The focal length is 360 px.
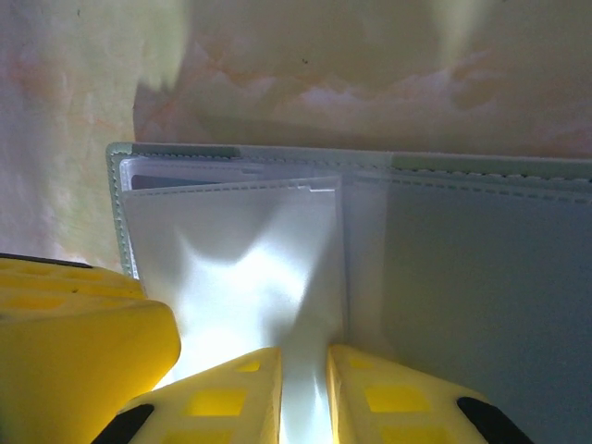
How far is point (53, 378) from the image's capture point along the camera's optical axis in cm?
6.3

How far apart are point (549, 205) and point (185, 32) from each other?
0.101m

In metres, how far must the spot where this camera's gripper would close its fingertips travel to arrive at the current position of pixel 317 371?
0.007

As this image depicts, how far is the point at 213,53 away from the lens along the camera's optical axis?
0.099 metres

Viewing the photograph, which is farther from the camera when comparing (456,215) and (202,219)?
(202,219)

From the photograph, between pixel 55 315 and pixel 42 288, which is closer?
pixel 55 315

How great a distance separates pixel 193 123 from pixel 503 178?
0.085 meters

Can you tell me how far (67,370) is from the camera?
0.212 ft

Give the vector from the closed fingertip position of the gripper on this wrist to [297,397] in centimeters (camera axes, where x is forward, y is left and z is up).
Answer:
(1.1, 0.2, -1.4)

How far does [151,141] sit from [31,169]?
10.5 centimetres

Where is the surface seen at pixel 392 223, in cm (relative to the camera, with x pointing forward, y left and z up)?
(7.7, -2.0, 0.0)

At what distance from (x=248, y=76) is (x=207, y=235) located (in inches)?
1.71

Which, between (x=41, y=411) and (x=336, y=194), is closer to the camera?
(x=41, y=411)

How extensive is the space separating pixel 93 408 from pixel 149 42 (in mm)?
102

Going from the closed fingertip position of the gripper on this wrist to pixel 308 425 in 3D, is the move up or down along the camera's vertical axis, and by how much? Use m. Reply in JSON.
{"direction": "down", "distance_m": 0.023}

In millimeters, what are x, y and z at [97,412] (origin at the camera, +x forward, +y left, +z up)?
(69, 39, -37)

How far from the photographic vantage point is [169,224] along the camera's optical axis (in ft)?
0.327

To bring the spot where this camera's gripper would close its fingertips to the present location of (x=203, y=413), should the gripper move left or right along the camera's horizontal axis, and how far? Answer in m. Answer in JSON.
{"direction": "left", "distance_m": 0.021}

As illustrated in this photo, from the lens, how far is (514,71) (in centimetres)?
6.2

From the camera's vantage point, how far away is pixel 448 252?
0.072 m

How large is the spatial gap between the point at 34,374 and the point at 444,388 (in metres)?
0.073

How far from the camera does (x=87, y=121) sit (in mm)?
142

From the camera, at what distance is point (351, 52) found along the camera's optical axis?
0.253 feet

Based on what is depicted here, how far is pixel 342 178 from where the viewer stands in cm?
8.1

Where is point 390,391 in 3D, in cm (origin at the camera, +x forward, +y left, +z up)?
(7.1, -1.8, -3.3)
